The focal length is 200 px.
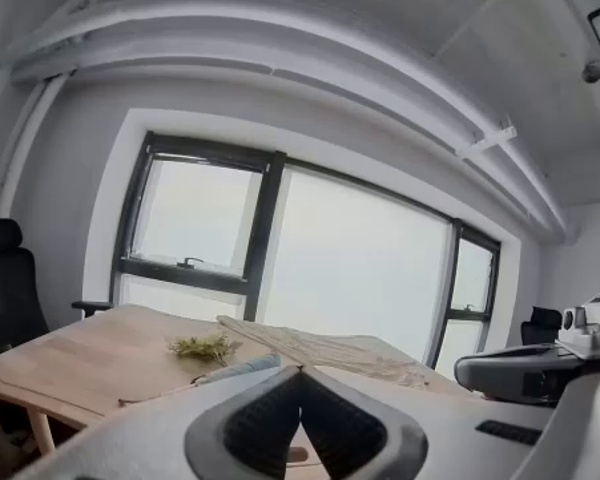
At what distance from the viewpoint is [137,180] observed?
1077 millimetres

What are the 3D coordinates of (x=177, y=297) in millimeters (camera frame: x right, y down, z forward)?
(-784, 350, 1121)

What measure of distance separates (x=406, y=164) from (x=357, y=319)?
1.150m

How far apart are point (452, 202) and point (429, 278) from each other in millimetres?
686

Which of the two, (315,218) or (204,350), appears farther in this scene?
(315,218)

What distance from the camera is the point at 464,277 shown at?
1.701 m

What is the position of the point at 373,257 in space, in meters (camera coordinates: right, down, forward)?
(0.561, 0.125, 1.485)

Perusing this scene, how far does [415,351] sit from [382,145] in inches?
68.11

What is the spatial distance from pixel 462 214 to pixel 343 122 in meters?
1.332

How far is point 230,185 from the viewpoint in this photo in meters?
1.291

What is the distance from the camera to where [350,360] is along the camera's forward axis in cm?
66.0

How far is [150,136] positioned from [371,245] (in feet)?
5.771

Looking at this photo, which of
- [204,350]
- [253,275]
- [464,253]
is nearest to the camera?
[204,350]

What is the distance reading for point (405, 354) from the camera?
788mm

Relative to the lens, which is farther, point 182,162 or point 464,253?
point 464,253

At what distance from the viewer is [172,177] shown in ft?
3.945

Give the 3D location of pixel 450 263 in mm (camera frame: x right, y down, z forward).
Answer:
(1403, 187, 1619)

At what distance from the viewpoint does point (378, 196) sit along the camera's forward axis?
60.25 inches

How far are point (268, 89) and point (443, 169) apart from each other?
4.302 feet

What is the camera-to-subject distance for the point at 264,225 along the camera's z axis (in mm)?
1223

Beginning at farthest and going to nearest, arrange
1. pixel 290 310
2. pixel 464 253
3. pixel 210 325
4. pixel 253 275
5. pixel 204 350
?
pixel 464 253
pixel 290 310
pixel 253 275
pixel 210 325
pixel 204 350

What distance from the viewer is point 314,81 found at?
0.946 meters
